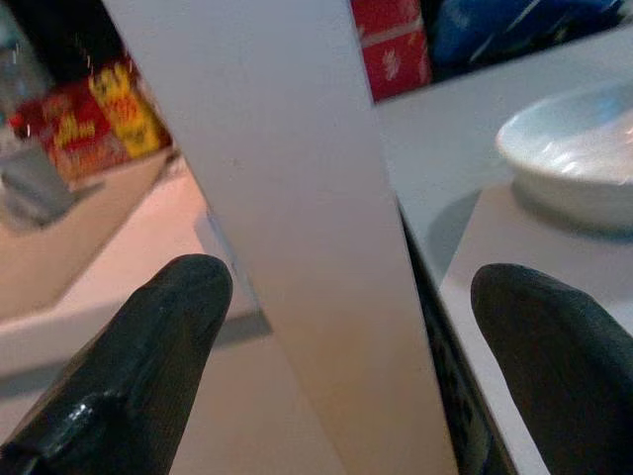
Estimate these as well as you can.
Q1. Which is farther out, the surface at (x=342, y=118) or the bowl located at (x=578, y=147)?
A1. The bowl located at (x=578, y=147).

Q2. Which is farther out, the surface at (x=361, y=320) or the surface at (x=345, y=427)?
A2. The surface at (x=345, y=427).

Q3. Which is farther out, the surface at (x=538, y=274) or the surface at (x=216, y=76)?
A3. The surface at (x=216, y=76).

Q4. How far into the scene is the surface at (x=399, y=310), counting from the camera? In cm, please.
A4. About 21.8 cm.

Q5. the depth at the surface at (x=410, y=368)? In cm, please.
A5. About 24.5 cm.

